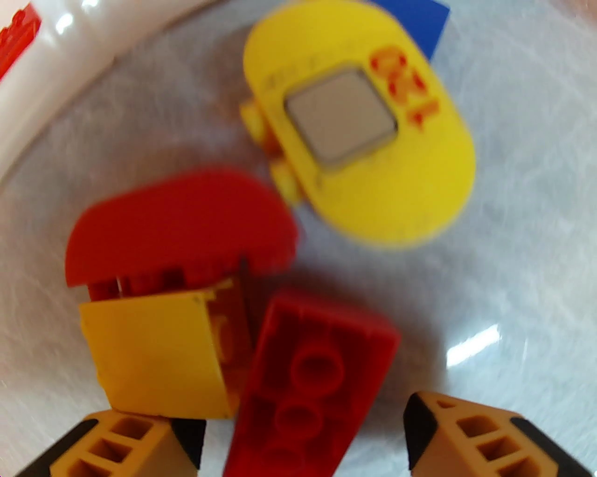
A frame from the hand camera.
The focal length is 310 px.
**Question:** Say the depth of the red curved brick at (182, 223). Report lengths in m. Leave out the unit.
**Answer:** 0.061

**Question:** So how far is pixel (275, 390) from the upturned red oblong brick at (303, 372)? Report lengths in m. Leave out the unit.
**Answer:** 0.009

**Question:** what depth is pixel (299, 385) at
Report lengths in m. Leave out the unit.
**Answer:** 0.071

**Question:** Could you estimate how far the yellow square brick at (158, 348) is from the camera? Report lengths in m. Leave out the unit.
**Answer:** 0.064

**Question:** From where the camera is, is the upturned red oblong brick at (303, 372) the more distant one compared to pixel (62, 344)? (yes/no)
**Answer:** no

**Question:** Please determine how far apart pixel (69, 256) and the yellow square brick at (158, 348) are. Report lengths in m. Leave out the unit.
**Answer:** 0.035

**Question:** Depth-wise, how much farther is pixel (65, 114) than pixel (275, 390)? Report lengths in m. Leave out the unit.
**Answer:** 0.022

